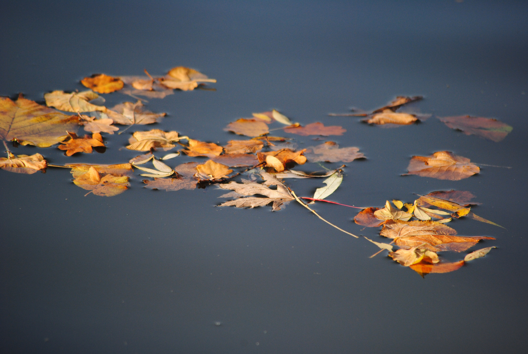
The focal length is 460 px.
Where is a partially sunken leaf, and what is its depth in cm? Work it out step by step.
Pixel: (442, 166)
Opposite edges: (409, 165), (479, 168)
Apparent size = sqrt((479 - 409)^2 + (168 - 165)^2) = 70 px
Physical size: about 8.3 cm
Distance from the camera = focal length * physical size / apparent size = 460 * 8.3 / 70 = 54.5 cm
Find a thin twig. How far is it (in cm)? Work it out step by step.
Pixel: (318, 215)
Opposite edges: (287, 188), (358, 238)
Apparent size = sqrt((358 - 287)^2 + (238 - 188)^2) = 87 px
Physical size: about 9.1 cm
Distance from the camera = focal length * physical size / apparent size = 460 * 9.1 / 87 = 48.1 cm
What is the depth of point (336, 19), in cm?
75.6
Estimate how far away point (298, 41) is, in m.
0.746
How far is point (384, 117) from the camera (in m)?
0.638
